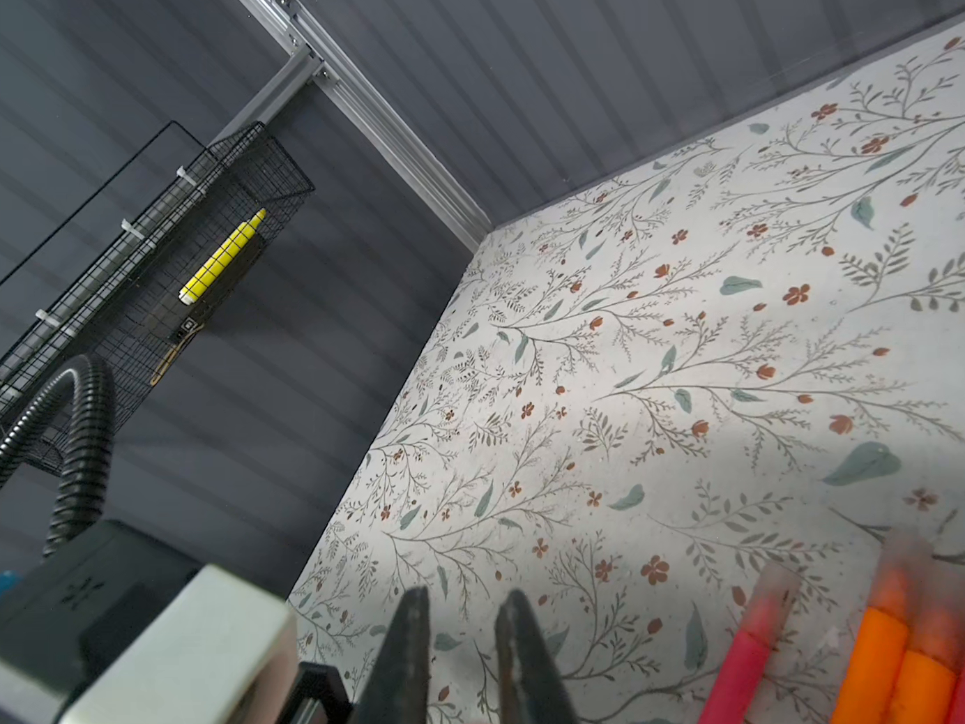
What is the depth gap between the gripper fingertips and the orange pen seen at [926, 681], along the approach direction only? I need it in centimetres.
4.1
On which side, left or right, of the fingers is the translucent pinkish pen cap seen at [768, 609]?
right
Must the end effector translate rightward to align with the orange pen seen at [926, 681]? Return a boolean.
True
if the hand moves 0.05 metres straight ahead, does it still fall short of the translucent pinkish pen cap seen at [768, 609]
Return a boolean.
True
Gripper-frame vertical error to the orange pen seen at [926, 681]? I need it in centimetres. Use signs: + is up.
-9.6
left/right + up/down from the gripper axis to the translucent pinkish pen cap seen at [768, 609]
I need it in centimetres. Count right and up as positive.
14.7, -11.7
